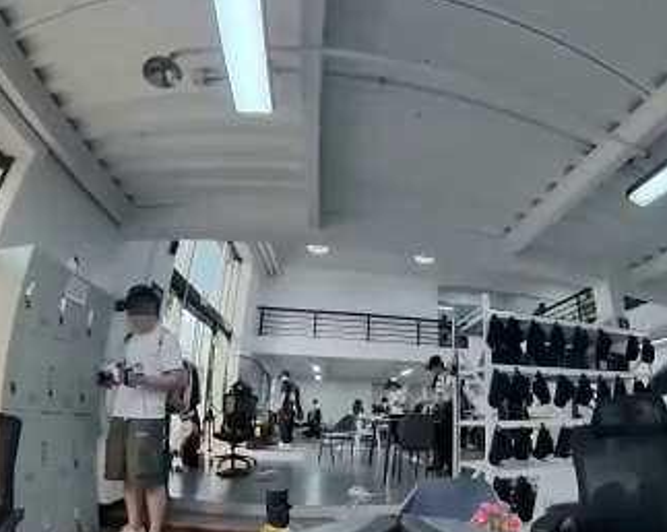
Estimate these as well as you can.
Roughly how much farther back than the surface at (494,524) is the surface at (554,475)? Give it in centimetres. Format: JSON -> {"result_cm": 106}
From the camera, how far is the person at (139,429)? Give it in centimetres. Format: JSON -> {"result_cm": 162}
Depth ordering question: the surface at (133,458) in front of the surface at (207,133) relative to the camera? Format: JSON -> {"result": true}
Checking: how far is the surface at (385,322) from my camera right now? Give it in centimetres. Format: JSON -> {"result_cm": 471}
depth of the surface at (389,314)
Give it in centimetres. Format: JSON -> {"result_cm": 476}
